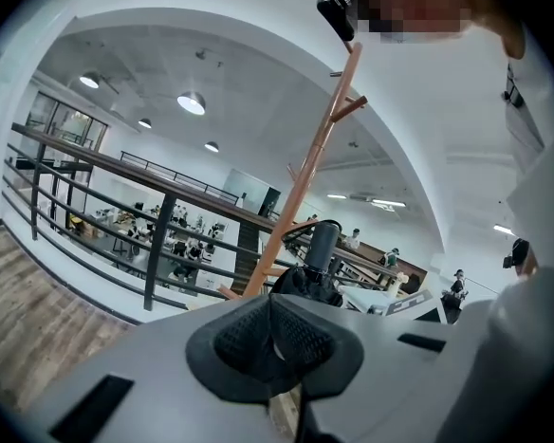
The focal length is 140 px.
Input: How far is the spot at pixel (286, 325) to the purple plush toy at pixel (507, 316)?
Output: I can't see the purple plush toy here.
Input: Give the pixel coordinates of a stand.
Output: (307, 164)
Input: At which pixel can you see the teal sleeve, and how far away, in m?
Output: I don't see any teal sleeve in this image.
